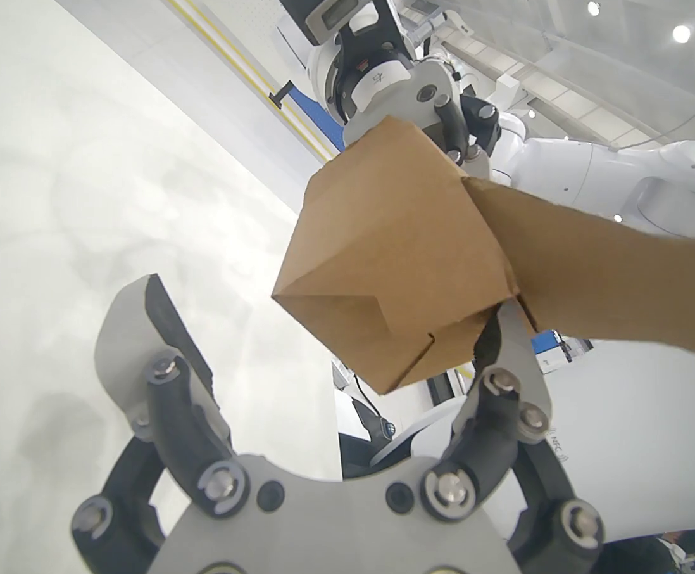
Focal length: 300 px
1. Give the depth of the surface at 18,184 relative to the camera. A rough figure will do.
About 22 cm.
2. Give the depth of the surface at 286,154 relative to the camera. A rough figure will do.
About 238 cm.
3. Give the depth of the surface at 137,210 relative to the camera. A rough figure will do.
About 31 cm.
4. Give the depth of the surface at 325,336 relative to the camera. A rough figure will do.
About 13 cm.
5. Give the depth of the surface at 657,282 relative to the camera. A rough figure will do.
About 6 cm.
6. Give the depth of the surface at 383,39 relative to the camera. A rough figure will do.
About 19 cm.
